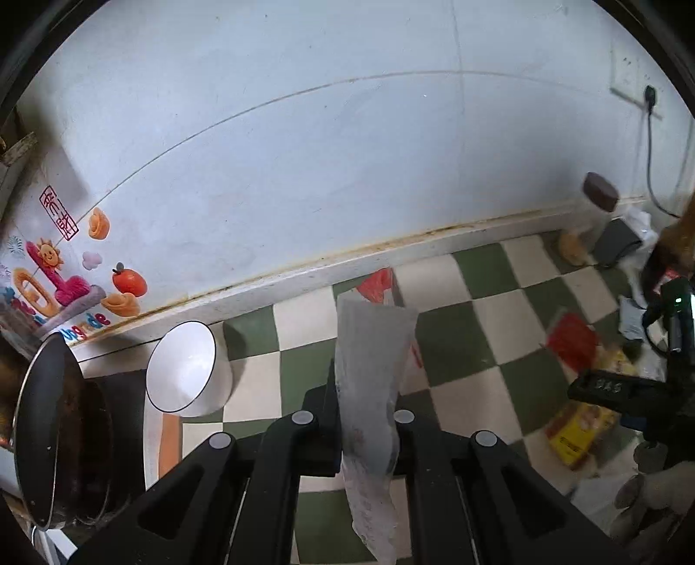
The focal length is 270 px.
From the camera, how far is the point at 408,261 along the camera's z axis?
374mm

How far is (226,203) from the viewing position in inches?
10.15

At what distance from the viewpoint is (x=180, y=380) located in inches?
11.84

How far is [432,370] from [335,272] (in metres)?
0.181

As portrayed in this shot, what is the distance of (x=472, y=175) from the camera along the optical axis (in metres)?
0.285

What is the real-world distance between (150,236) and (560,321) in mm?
549

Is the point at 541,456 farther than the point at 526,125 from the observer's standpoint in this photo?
No

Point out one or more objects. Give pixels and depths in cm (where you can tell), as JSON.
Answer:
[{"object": "dark frying pan", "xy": [48, 430]}, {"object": "green-and-white checked table", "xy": [469, 347], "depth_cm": 29.1}, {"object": "white bowl", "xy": [183, 369], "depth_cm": 31.3}, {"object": "clear plastic wrapper", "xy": [372, 373]}]

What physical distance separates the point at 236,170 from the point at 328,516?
36.4 centimetres

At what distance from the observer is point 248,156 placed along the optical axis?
0.734ft

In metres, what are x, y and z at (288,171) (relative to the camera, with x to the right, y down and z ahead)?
(-0.063, -0.130, 0.247)

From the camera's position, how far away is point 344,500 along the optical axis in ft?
0.696

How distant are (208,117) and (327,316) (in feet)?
0.918

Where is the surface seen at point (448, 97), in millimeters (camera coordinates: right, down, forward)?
(102, -206, 203)

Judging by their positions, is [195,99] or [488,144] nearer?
[195,99]

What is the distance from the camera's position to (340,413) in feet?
0.266

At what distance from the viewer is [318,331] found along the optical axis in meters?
0.344

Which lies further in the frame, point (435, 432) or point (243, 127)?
point (243, 127)
